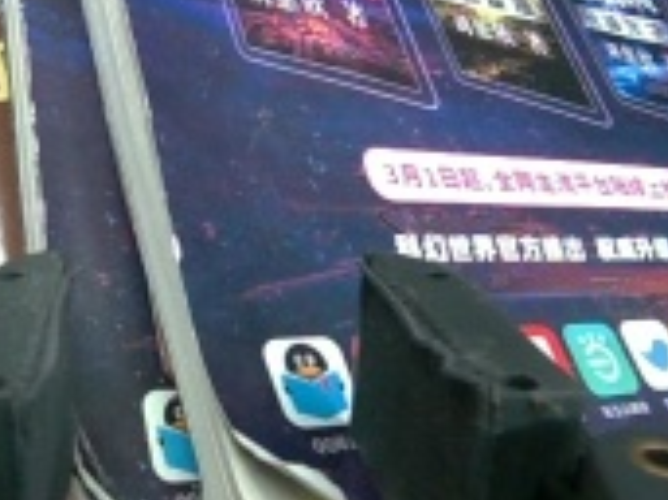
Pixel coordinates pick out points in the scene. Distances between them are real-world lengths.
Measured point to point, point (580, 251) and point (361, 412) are 0.081 m apart.
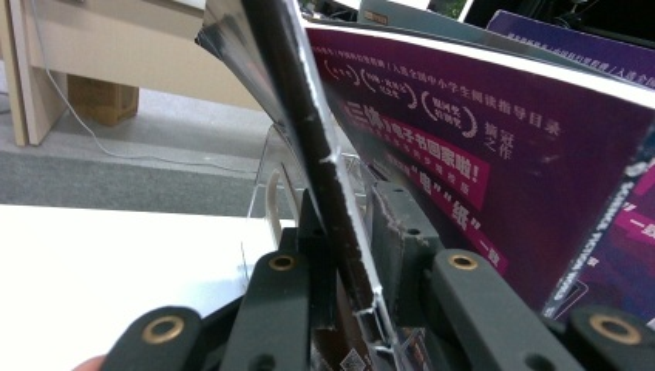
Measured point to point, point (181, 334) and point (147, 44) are 1.431 m apart.
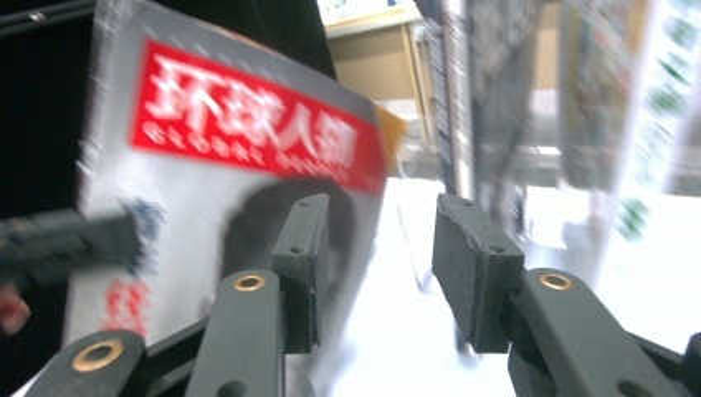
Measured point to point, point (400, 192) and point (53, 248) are 0.412 m apart.
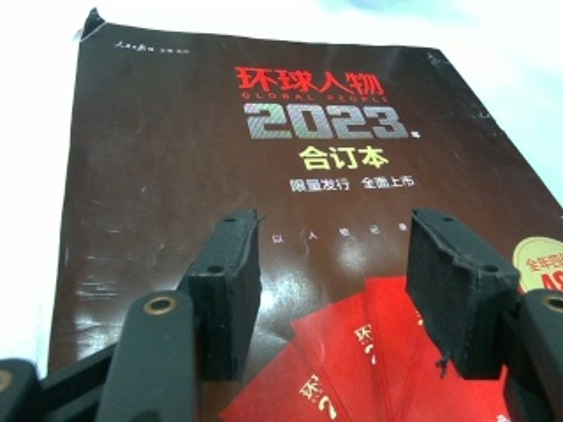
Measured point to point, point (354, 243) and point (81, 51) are 0.147 m apart.
